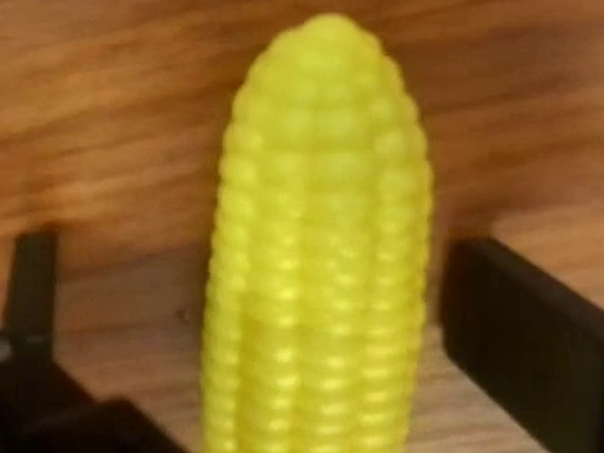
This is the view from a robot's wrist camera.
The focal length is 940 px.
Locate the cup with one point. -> not visible
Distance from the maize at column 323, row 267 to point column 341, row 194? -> 0.5 in
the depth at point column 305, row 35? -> 5.6 in
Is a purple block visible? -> no
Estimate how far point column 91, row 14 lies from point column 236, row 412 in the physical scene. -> 2.7 in
